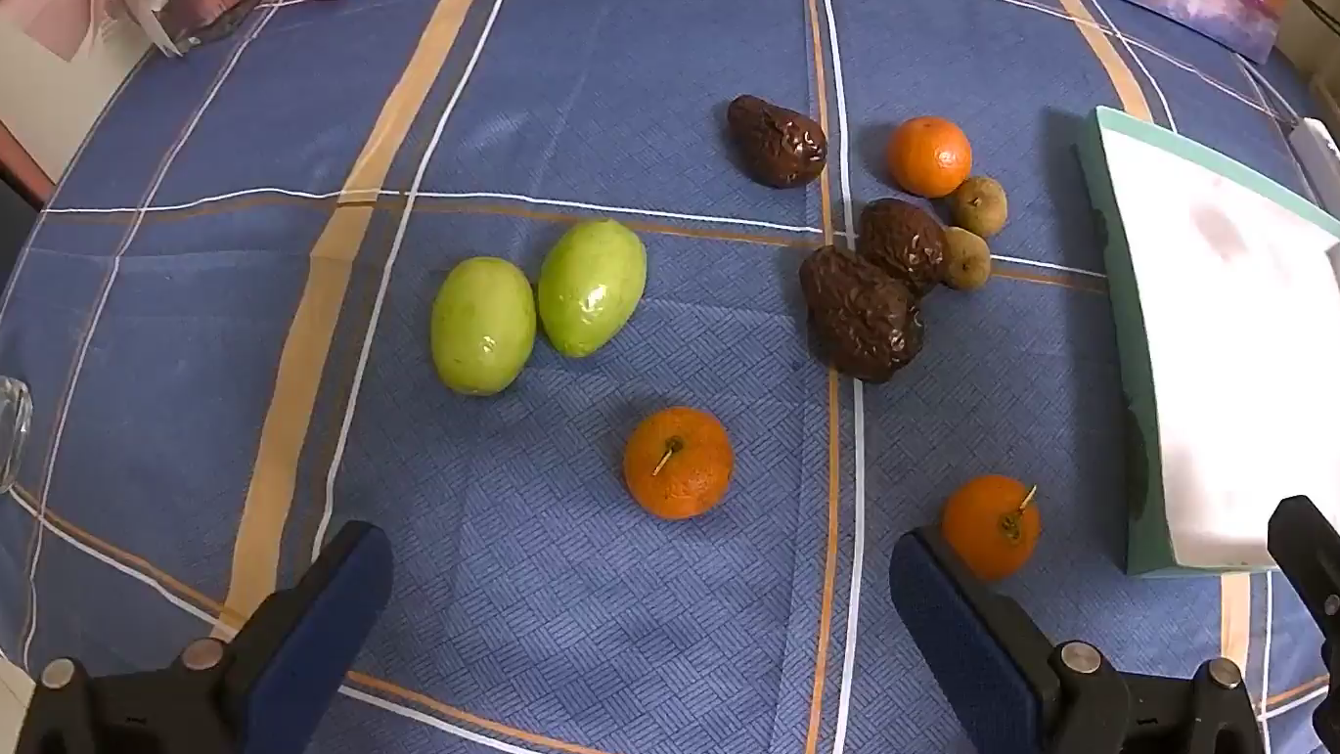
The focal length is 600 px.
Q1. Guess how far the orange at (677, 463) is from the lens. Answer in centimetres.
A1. 18.4cm

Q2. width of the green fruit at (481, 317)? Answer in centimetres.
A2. 3.8cm

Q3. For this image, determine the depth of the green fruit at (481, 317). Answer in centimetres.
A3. 20.4cm

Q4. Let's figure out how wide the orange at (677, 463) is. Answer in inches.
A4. 1.4in

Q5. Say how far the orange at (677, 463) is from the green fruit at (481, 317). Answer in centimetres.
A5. 8.3cm

